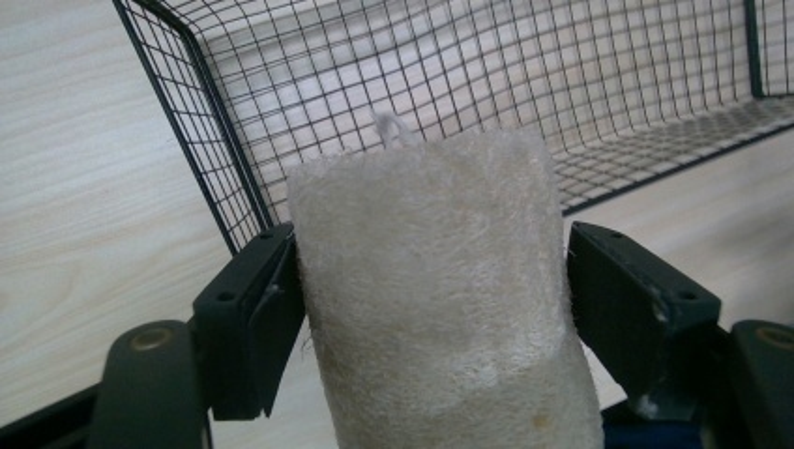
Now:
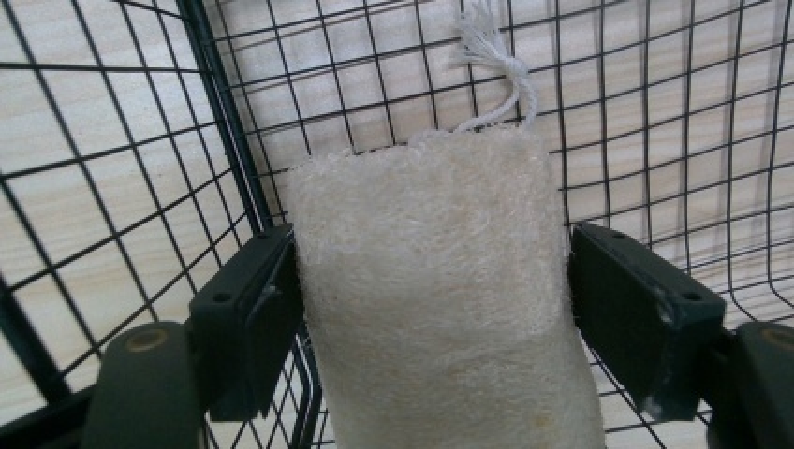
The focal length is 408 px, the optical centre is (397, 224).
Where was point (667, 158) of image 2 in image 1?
[448, 114]
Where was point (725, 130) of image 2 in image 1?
[471, 97]
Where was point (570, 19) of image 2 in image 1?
[384, 54]
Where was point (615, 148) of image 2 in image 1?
[421, 112]
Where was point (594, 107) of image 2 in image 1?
[406, 93]
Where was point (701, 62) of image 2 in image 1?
[450, 67]
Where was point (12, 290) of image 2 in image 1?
[187, 145]
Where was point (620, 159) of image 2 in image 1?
[425, 118]
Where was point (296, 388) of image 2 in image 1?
hidden
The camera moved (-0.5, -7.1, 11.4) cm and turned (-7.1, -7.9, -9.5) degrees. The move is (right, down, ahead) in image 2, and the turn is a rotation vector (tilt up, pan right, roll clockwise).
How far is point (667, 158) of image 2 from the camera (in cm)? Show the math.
Same point in image 1: (448, 114)
Lens distortion: small
With the camera's turn undone = (448, 114) rotated by (7.1, 7.9, 9.5) degrees = (533, 69)
Disparity in x = 533 − 667 = -134 px
Pixels from centre = 533 − 397 = 136 px
Depth = (focal length × move right − pixels from centre × move ahead) ÷ disparity = (408 × (-0.5) − 136 × 11.4) ÷ (-134) = (-204 − 1550.4) ÷ (-134) = -1754.4 ÷ (-134) = 13.1 cm
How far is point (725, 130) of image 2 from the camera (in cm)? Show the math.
Same point in image 1: (471, 97)
Lens distortion: small
With the camera's turn undone = (471, 97) rotated by (7.1, 7.9, 9.5) degrees = (562, 53)
Disparity in x = 562 − 725 = -163 px
Pixels from centre = 562 − 397 = 165 px
Depth = (focal length × move right − pixels from centre × move ahead) ÷ disparity = (408 × (-0.5) − 165 × 11.4) ÷ (-163) = (-204 − 1881) ÷ (-163) = -2085 ÷ (-163) = 12.8 cm
